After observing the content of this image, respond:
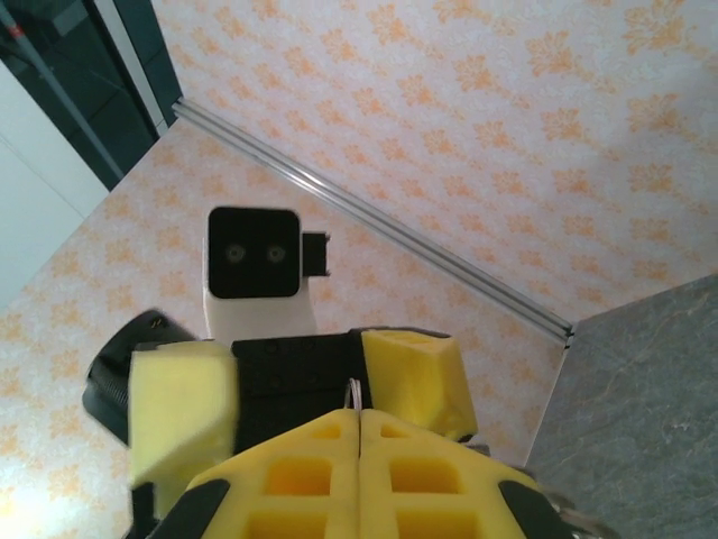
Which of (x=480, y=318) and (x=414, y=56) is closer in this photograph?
(x=414, y=56)

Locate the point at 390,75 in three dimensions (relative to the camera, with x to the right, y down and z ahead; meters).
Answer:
(0.038, -0.260, 0.599)

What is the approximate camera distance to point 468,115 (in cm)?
58.8

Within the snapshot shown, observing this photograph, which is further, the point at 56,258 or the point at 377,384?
the point at 56,258

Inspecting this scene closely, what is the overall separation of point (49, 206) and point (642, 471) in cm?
275.9

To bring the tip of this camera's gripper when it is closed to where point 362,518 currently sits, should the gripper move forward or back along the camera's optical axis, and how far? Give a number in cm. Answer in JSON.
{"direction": "back", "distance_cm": 3.7}

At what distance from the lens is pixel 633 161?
0.516m

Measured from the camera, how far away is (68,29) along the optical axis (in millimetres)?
2130

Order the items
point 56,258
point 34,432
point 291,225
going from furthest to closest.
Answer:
point 56,258 → point 34,432 → point 291,225

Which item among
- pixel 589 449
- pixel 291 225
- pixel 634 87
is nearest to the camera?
pixel 291 225

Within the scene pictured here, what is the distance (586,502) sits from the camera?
1.848ft

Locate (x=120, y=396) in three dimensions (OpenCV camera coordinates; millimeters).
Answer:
(-131, 71, 235)

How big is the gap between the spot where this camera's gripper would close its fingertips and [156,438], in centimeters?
5.5

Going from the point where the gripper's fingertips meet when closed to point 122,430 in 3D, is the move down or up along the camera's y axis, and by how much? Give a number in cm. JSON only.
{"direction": "down", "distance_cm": 6.0}

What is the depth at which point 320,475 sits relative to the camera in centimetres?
7.1

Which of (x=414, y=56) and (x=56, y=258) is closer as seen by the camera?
(x=414, y=56)

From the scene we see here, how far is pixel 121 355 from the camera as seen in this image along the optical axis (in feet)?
0.759

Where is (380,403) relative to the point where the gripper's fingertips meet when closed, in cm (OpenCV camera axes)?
(0.6, 1.7, 7.4)

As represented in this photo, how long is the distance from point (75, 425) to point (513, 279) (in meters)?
0.836

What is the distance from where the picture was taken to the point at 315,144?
836 mm

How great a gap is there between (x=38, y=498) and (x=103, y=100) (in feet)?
8.291

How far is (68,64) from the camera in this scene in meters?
2.236

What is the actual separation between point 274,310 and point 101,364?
0.354 feet

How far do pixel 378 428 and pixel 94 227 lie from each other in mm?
932

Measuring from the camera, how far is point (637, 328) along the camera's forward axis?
66.1 centimetres

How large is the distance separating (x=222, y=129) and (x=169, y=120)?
7.313 feet

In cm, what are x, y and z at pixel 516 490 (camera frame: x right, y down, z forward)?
(2.1, 3.1, 6.1)
